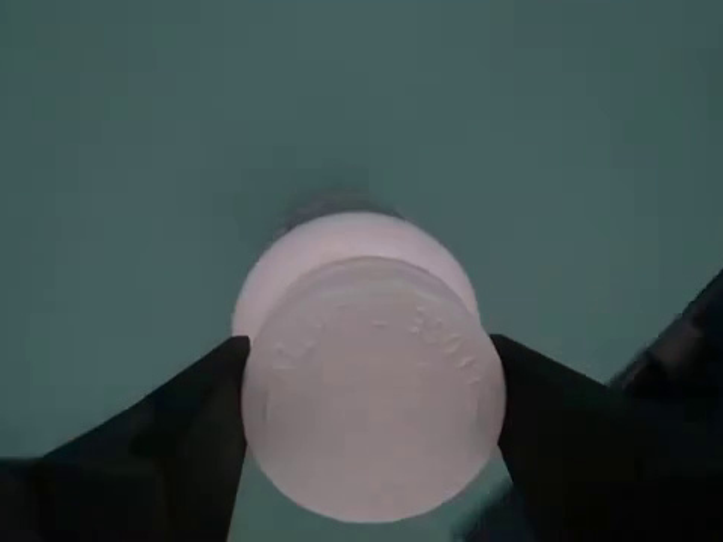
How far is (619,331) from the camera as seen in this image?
256 millimetres

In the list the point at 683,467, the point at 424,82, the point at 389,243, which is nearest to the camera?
the point at 683,467

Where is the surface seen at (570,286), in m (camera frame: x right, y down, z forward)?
(0.101, 0.008, 0.246)

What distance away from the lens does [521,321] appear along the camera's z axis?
0.808ft

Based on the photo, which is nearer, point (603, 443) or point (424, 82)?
point (603, 443)

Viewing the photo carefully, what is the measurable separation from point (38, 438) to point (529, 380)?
0.739ft

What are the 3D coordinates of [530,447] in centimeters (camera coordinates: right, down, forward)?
(2.9, 3.1, 8.6)

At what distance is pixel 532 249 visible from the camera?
0.237 m

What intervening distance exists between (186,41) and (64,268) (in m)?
0.107

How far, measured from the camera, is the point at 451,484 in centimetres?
9.9

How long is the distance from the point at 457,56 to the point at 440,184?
0.053 metres

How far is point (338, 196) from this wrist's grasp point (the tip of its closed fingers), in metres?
0.116

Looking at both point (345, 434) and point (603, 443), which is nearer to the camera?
point (603, 443)

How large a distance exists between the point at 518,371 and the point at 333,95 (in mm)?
150

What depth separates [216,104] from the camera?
0.636 feet

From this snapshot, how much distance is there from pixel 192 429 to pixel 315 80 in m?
0.167

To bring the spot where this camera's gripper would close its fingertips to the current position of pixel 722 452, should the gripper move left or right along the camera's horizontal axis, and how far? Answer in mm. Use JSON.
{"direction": "right", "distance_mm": 41}

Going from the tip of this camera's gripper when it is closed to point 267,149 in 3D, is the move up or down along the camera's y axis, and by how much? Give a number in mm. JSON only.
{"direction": "up", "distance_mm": 71}

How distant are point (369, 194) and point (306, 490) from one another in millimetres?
143

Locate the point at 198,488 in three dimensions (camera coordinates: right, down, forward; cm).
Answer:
(-2.4, 3.2, 7.0)

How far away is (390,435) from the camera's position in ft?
0.313

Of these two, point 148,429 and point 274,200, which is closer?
point 148,429

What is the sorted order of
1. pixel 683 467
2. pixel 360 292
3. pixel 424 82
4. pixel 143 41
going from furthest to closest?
pixel 424 82
pixel 143 41
pixel 360 292
pixel 683 467

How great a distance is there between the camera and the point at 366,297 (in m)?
0.090

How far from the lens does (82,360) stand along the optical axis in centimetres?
20.8

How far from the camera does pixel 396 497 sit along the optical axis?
0.099 meters

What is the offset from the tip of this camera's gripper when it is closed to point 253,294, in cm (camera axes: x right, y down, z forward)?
(-2.9, -1.4, 1.2)
